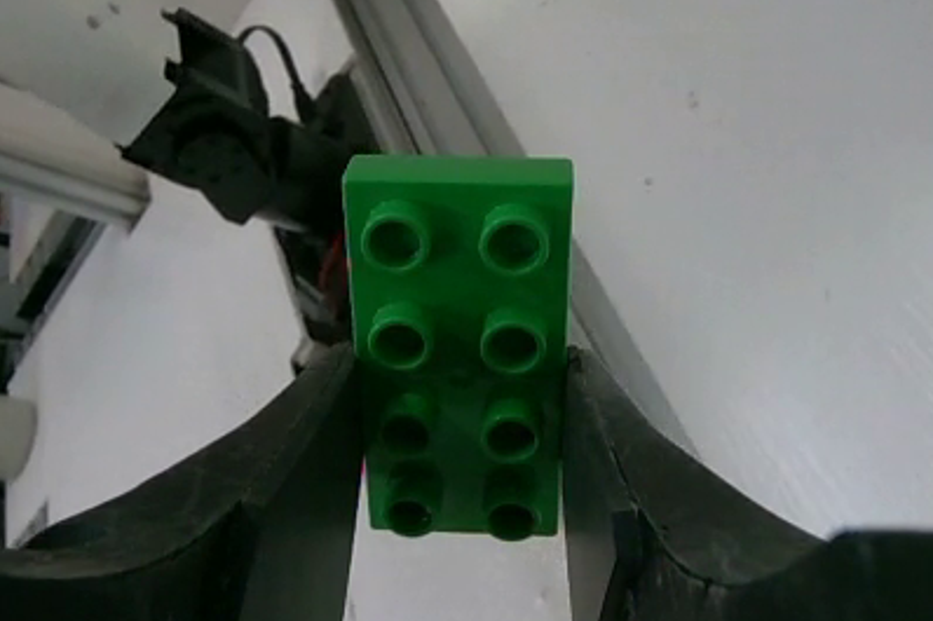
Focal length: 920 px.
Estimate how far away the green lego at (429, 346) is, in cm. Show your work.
True size ≈ 3.0 cm
Edges: (356, 344), (565, 351)
Size in the image = √((565 − 356)² + (351 − 344)²) = 209 px
Distance = focal length × true size ÷ size in the image = 920 × 3.0 ÷ 209 = 13.2 cm
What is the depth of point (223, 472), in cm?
9.2
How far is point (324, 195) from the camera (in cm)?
53.6
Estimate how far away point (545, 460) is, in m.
0.14
